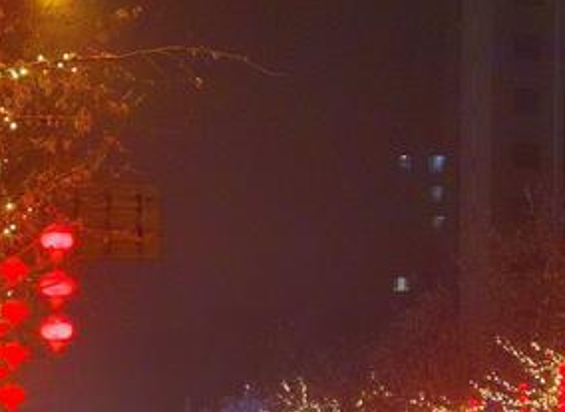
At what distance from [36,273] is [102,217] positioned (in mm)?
988

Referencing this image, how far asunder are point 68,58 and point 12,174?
922cm

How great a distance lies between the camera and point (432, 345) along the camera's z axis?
52.2 meters

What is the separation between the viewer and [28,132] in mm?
19439

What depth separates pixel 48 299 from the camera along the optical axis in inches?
832

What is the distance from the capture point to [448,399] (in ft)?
160

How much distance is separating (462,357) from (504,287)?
3.15 m

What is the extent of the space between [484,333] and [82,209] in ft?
93.6

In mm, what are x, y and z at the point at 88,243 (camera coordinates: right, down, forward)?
(-2095, 406, 21885)

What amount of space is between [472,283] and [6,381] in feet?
112

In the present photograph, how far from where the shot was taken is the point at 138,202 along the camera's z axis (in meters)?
21.1

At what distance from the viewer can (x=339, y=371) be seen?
6933 cm

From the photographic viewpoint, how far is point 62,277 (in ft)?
62.6

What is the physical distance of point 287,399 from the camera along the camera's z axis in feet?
241

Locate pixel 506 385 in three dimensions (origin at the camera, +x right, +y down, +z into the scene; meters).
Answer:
(5.01, 4.02, 45.78)

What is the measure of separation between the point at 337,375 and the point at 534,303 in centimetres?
2474

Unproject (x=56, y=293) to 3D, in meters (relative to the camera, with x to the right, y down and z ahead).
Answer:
(-2.16, 0.84, 19.34)

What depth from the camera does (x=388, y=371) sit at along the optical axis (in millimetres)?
55872
